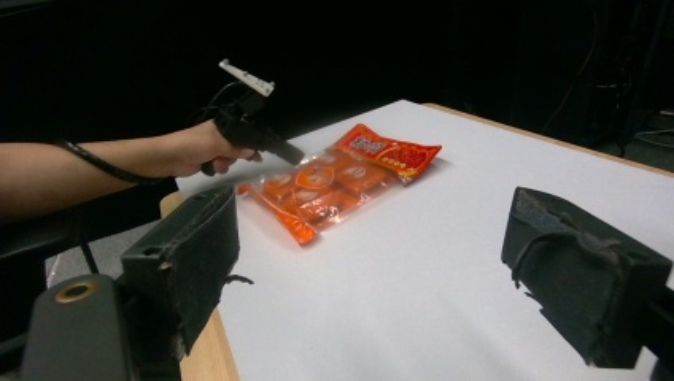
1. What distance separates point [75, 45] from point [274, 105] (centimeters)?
In the real scene, point [75, 45] and point [274, 105] are separated by 60.7 centimetres, point to point.
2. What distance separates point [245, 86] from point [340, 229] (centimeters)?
In the real scene, point [245, 86] and point [340, 229] are separated by 23.6 centimetres, point to point.
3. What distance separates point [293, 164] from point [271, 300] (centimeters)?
In the real scene, point [293, 164] and point [271, 300] are separated by 25.1 centimetres, point to point.
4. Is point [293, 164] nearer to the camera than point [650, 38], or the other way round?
Of point [650, 38] and point [293, 164], the shallower in depth is point [293, 164].
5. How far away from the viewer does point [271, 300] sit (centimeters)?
The photo places point [271, 300] at a depth of 33.5 centimetres.
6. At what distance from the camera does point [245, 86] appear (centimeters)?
Point [245, 86] is at a depth of 47.1 centimetres.
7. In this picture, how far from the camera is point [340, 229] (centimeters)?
Relative to the camera, point [340, 229] sits at a depth of 41.3 centimetres.
